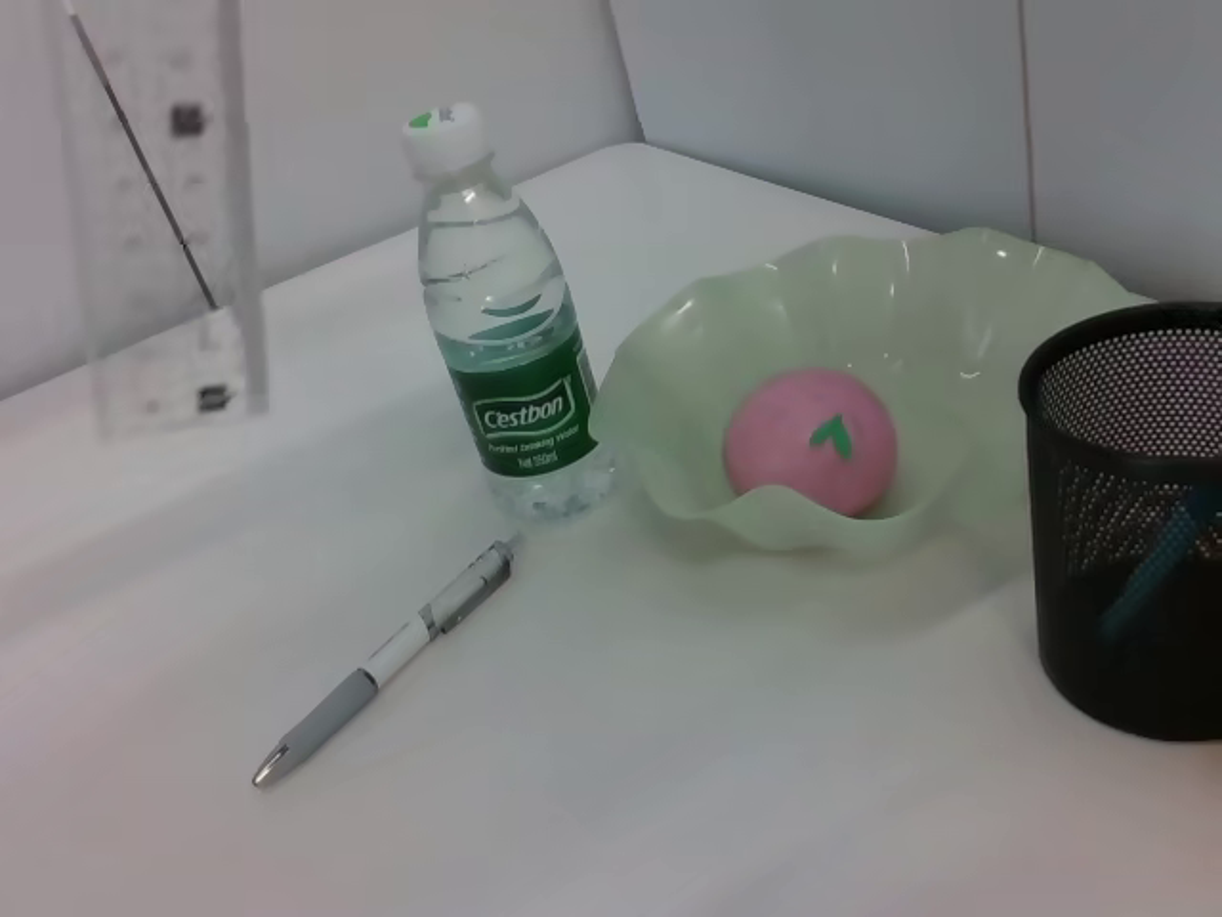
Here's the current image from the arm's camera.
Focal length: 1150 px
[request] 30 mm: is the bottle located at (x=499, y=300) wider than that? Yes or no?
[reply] yes
